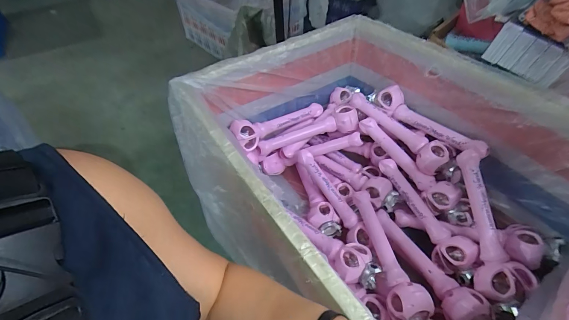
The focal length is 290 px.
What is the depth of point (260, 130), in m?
0.874
